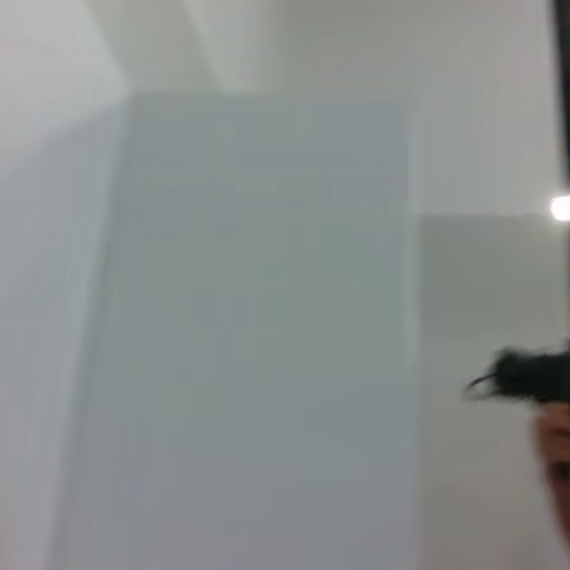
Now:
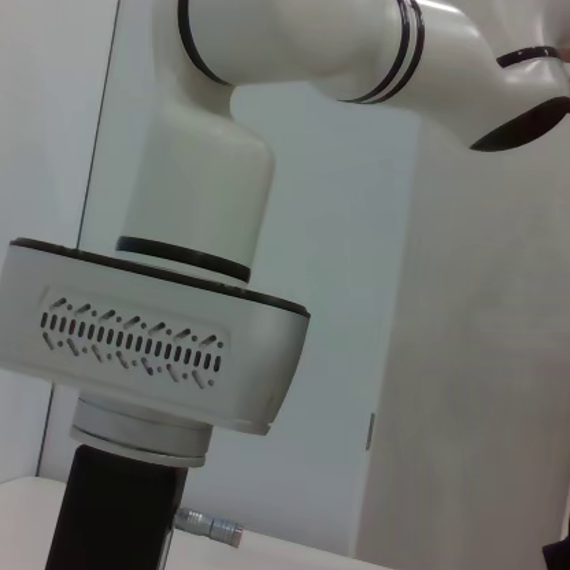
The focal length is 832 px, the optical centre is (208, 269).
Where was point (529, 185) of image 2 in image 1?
[494, 528]
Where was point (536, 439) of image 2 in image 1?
out of view
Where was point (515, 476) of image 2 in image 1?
out of view
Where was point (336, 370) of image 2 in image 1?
out of view
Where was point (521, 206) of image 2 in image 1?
[489, 551]
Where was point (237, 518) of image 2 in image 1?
out of view
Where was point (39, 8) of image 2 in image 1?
[0, 372]
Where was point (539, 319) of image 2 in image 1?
out of view
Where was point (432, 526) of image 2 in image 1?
out of view
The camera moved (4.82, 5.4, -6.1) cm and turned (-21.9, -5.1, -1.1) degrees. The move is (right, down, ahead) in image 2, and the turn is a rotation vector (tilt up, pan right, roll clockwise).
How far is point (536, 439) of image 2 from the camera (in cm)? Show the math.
Same point in image 1: out of view, so can't triangulate
Depth ≈ 175.2 cm
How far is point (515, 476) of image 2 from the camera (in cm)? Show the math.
Same point in image 1: out of view, so can't triangulate
Depth ≈ 175.0 cm
